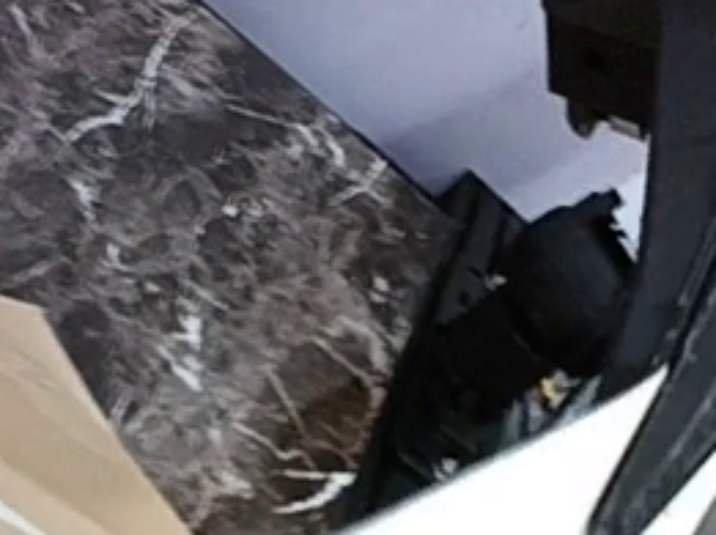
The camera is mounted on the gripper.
The range from the camera to the spot at 495,168 is 738 millimetres.
The spot at 355,108 sits 740 millimetres from the camera.
The z-distance from the camera to the spot at 681,330 is 117 millimetres.
The spot at 283,231 lies at roughly 553 millimetres from the camera.
